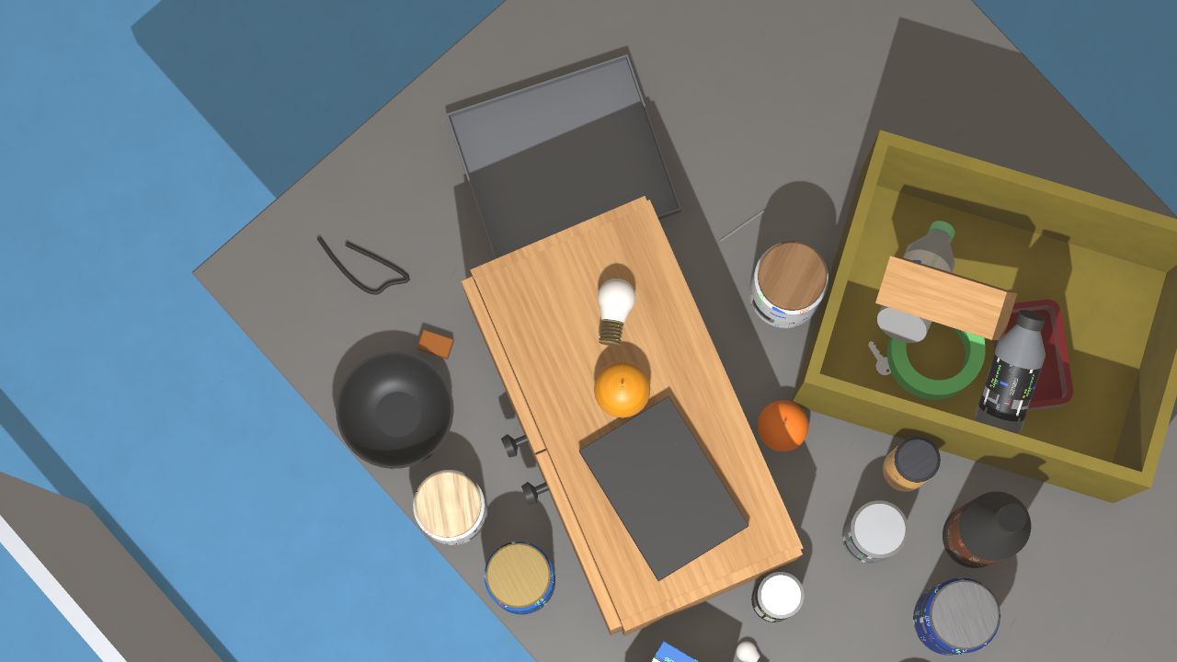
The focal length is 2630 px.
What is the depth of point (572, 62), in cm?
321.3
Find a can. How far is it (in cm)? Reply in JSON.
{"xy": [911, 463], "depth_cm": 300.5}
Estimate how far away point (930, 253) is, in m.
3.083
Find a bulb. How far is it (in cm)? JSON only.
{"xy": [614, 309], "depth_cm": 292.6}
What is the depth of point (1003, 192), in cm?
302.4
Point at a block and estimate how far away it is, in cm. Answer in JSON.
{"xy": [946, 298], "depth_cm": 295.0}
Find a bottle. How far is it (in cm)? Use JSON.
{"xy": [987, 530], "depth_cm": 289.9}
